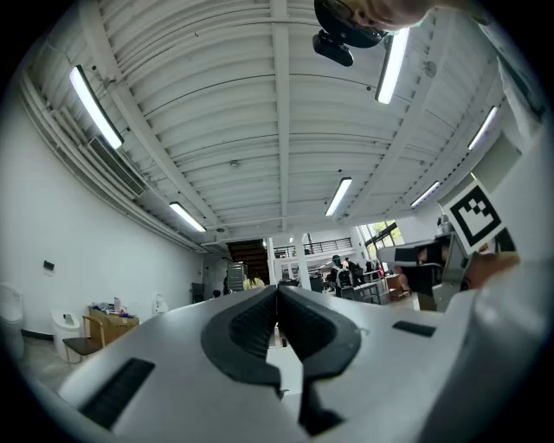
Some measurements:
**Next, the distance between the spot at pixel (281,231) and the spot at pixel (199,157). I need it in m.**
2.919 meters

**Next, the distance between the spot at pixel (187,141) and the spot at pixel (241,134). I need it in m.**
0.743 meters

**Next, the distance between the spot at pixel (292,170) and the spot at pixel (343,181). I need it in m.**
0.885 meters

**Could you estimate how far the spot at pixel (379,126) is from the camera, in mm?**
1380 millimeters

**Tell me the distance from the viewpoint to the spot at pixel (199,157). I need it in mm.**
1662 millimeters

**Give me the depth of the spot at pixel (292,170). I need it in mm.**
2117 millimeters

